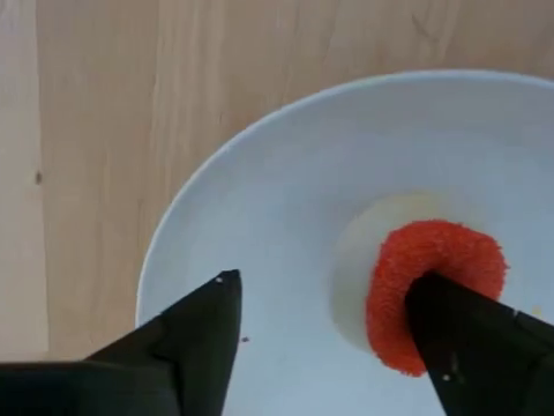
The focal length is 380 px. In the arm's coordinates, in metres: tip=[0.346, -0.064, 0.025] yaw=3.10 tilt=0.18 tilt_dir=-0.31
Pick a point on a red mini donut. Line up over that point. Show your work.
Red mini donut: at (402, 268)
Going straight down, the gripper lands at: (325, 246)
Offset right in the image ≈ 0.022 m
Offset up in the image ≈ 0.007 m (measured in the arm's xy plane; from this camera angle, the point appears below the landing spot)
Image right, in the arm's axes = (cos(yaw), sin(yaw)) = (cos(3.10), sin(3.10)) = (-0.999, 0.042)
Image up, in the arm's axes = (-sin(yaw), cos(yaw)) = (-0.042, -0.999)
Move = offset right · image right + offset up · image up = 0.022 · (-0.999, 0.042) + 0.007 · (-0.042, -0.999) = (-0.022, -0.006) m
New position = tip + move = (0.346, -0.064) + (-0.022, -0.006) = (0.324, -0.070) m
Distance to move = √((-0.022)² + (-0.006)²) = 0.023 m
Lined up already (within 0.02 m)? 0.023 ≥ 0.02, so no
